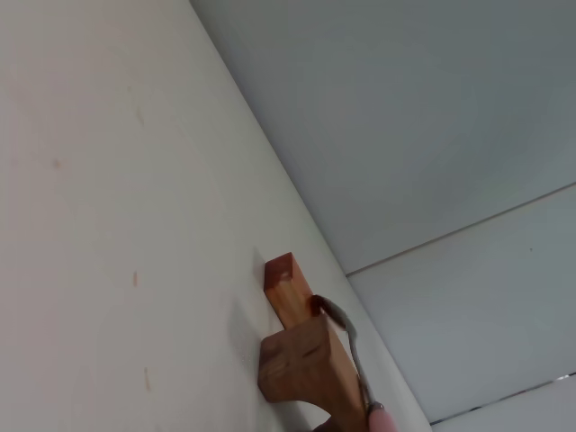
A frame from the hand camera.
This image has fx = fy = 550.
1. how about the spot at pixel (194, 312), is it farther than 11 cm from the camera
yep
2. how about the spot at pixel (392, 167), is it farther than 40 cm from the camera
yep
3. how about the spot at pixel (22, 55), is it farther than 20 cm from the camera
nope
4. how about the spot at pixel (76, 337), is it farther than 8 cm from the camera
yep
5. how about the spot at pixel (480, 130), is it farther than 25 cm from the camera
yep
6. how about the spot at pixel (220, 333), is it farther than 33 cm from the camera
nope
